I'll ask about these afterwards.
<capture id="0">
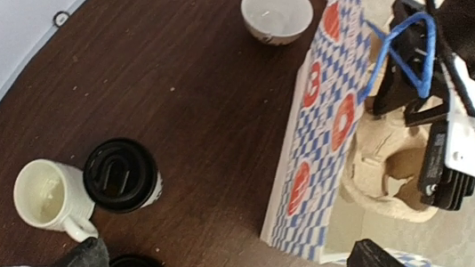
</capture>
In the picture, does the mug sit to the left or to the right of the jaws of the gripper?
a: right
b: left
b
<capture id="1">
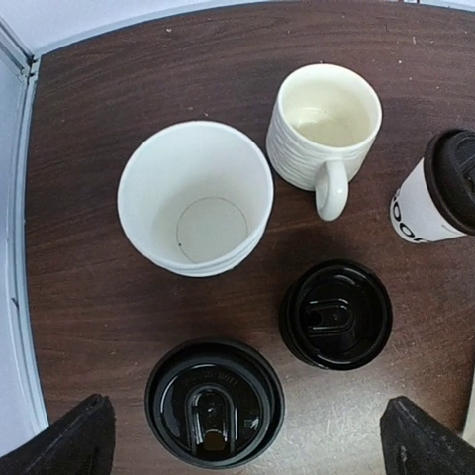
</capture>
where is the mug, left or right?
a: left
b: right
b
